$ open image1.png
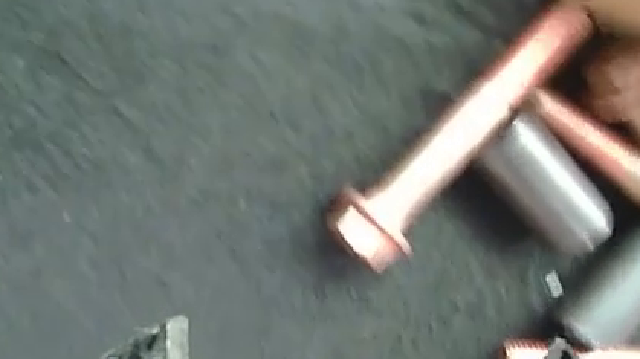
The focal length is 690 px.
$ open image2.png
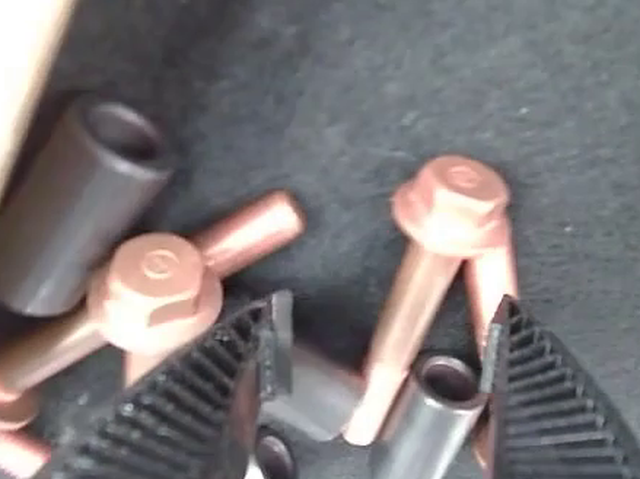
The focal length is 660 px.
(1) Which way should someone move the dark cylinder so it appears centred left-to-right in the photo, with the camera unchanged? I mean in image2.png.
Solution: Right.
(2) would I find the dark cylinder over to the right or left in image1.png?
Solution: Right.
